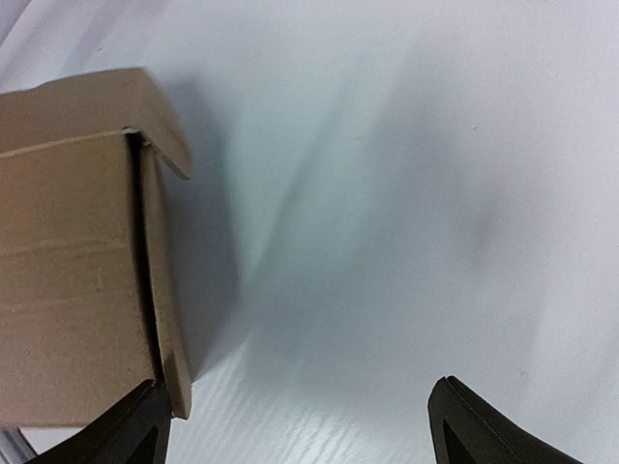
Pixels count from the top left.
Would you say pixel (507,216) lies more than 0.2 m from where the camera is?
No.
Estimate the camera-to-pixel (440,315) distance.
~0.128 m.
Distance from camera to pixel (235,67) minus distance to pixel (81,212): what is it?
~0.082 m.
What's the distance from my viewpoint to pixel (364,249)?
~0.140 m.
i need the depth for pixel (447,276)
~0.130 m.
